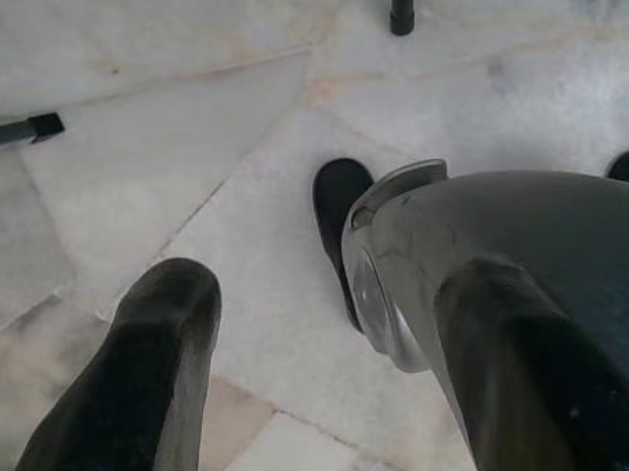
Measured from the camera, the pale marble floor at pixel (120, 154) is 58 centimeters away.
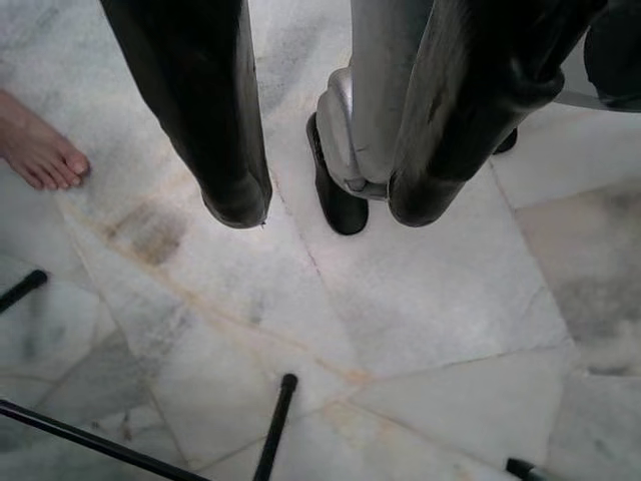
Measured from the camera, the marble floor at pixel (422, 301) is 61 centimeters away.
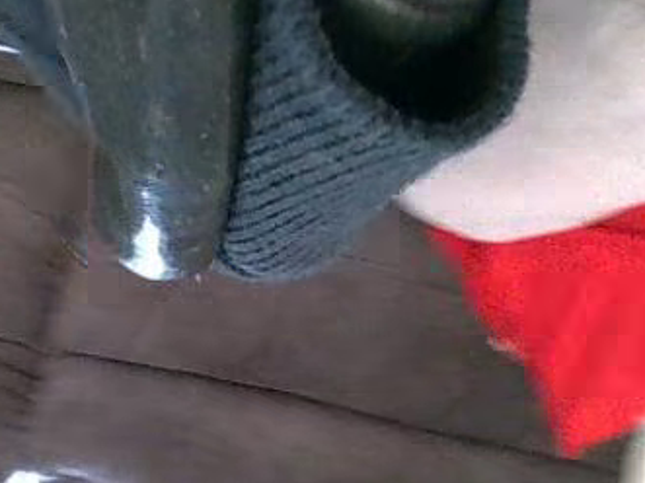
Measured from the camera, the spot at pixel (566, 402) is 102 centimeters away.
